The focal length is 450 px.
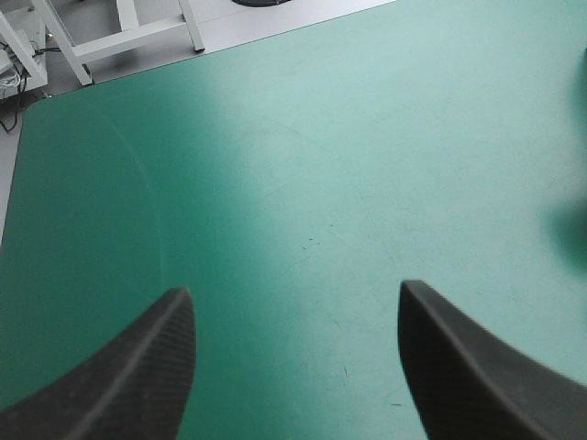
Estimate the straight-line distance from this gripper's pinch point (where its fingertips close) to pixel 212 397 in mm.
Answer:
342

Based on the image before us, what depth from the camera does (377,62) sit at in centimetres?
69.7

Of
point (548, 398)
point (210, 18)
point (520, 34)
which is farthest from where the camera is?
point (210, 18)

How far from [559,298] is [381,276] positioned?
166 mm

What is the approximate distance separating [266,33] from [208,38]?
0.297m

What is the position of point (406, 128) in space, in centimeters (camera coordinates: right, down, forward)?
(15.4, -9.1, 60.1)

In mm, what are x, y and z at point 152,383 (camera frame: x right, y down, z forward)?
(-27, 37, 90)

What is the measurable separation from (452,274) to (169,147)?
408 millimetres

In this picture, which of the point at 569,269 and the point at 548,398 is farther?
the point at 569,269

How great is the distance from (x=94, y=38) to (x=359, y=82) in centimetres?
211.1

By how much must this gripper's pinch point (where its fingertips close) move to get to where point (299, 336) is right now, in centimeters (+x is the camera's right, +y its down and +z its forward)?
(0.7, 10.4, 32.2)

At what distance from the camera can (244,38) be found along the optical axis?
2.265 metres

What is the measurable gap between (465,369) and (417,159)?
50.9 cm

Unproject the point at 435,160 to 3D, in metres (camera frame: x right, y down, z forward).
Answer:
(0.178, -0.045, 0.559)

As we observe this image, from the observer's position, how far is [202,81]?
73.0 centimetres

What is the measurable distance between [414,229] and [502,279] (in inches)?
3.89

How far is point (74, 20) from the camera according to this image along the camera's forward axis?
8.228ft

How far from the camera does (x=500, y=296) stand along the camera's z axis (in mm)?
442

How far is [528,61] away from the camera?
65.1cm

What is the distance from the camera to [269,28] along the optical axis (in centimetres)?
229.1

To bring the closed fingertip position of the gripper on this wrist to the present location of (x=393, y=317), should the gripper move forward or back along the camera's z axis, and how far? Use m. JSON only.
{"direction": "forward", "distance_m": 0.322}

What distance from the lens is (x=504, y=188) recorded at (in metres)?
0.520

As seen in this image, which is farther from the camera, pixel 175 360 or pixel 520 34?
pixel 520 34

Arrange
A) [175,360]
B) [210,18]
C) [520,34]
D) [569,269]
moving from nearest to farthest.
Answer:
[175,360], [569,269], [520,34], [210,18]

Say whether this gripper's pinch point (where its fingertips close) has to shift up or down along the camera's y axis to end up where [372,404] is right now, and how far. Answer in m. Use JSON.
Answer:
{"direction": "down", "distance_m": 0.149}

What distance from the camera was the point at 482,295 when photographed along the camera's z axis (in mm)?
444

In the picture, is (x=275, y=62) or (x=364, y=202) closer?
(x=364, y=202)
